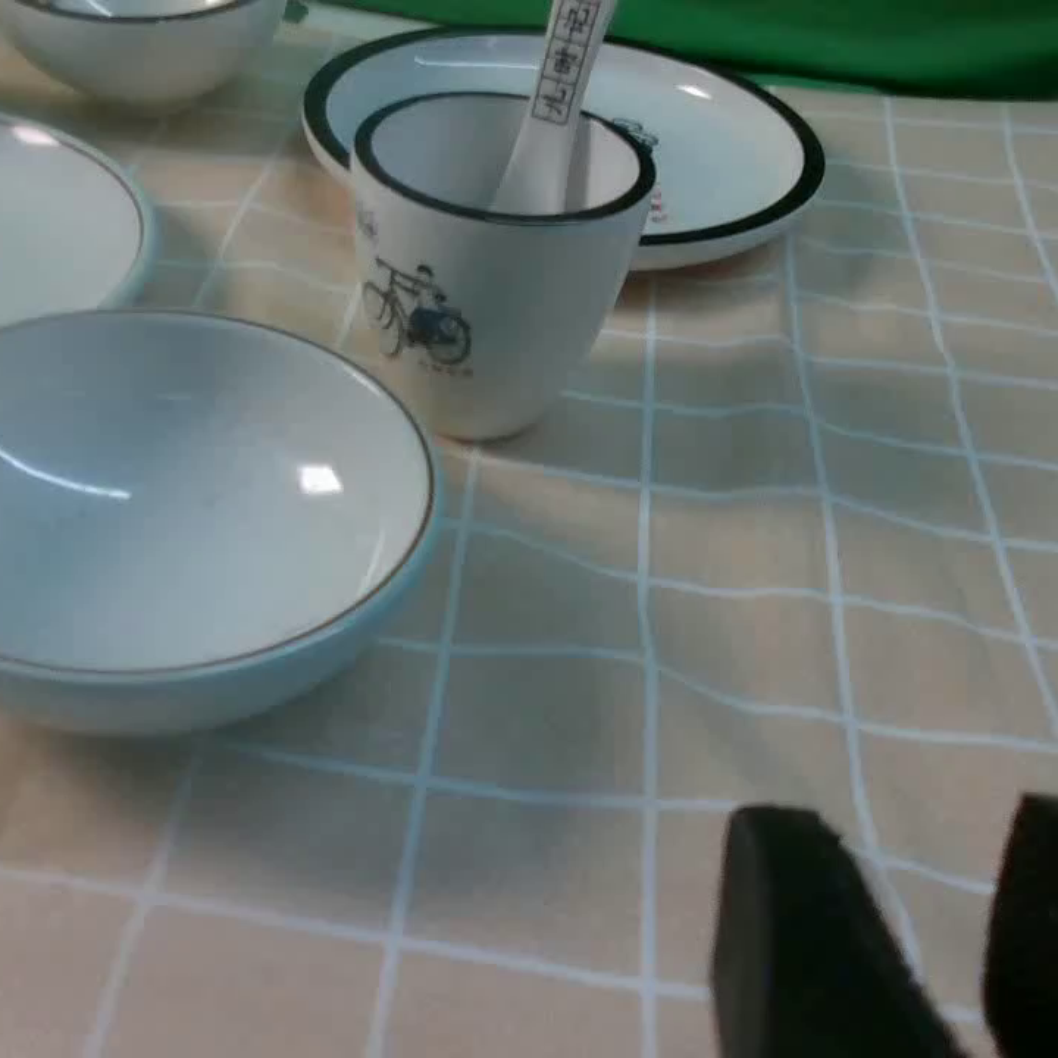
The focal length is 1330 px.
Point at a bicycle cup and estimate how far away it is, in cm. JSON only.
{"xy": [491, 284], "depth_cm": 32.6}
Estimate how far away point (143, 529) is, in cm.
32.7
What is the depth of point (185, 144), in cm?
49.8
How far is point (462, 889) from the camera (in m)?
0.26
